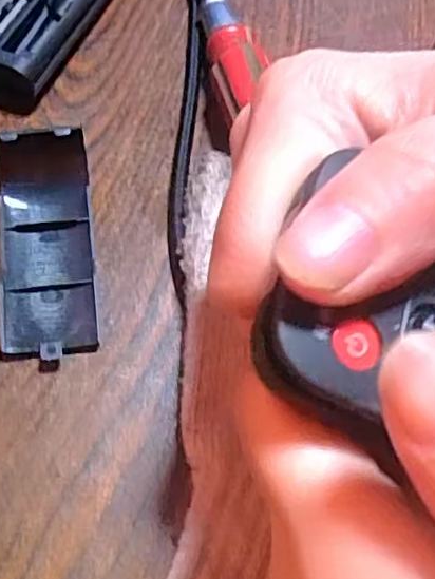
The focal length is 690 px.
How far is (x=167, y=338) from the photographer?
0.207 m

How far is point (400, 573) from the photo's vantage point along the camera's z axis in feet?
0.303

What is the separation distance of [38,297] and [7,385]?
0.095 ft

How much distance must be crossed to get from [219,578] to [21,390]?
7.8 centimetres

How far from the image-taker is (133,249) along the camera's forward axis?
0.223 meters

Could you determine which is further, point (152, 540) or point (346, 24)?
point (346, 24)

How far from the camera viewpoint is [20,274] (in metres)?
0.213

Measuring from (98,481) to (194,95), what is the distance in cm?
14.2

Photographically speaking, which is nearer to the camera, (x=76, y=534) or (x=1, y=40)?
(x=76, y=534)

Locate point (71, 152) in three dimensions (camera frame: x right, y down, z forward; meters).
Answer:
(-0.047, -0.043, 0.220)

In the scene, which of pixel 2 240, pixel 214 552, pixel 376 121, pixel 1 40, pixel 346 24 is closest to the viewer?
pixel 376 121

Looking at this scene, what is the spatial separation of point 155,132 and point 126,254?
2.01 inches

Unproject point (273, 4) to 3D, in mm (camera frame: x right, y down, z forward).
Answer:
(21, -112, 285)

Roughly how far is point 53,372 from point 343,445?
0.115m

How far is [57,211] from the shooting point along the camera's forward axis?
0.723ft

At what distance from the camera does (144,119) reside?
9.84 inches

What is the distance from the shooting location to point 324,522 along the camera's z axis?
10.0cm

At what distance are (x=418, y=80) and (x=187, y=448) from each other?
0.102 meters

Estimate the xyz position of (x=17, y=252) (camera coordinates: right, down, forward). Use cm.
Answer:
(-6.4, -1.2, 21.7)

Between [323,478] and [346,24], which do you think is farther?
[346,24]

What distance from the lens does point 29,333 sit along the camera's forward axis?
202mm

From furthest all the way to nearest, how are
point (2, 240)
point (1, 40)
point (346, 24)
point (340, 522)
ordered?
point (346, 24), point (1, 40), point (2, 240), point (340, 522)

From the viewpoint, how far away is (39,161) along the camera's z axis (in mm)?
219
